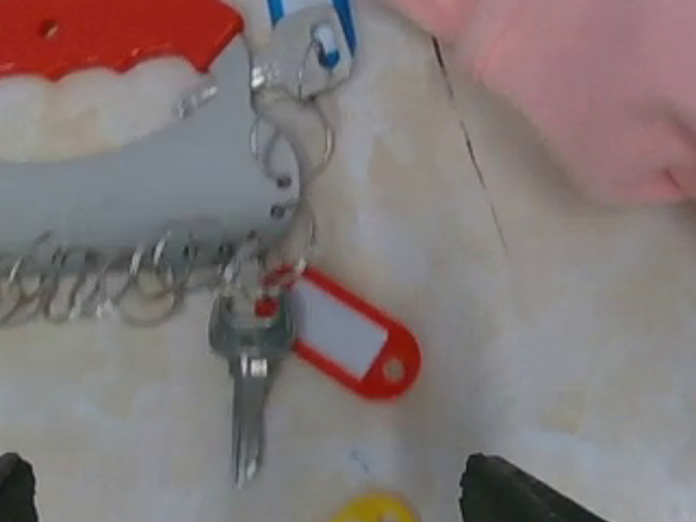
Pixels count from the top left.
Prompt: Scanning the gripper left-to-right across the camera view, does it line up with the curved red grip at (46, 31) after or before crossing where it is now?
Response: before

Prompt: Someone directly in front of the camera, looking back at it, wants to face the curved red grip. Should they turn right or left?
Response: right

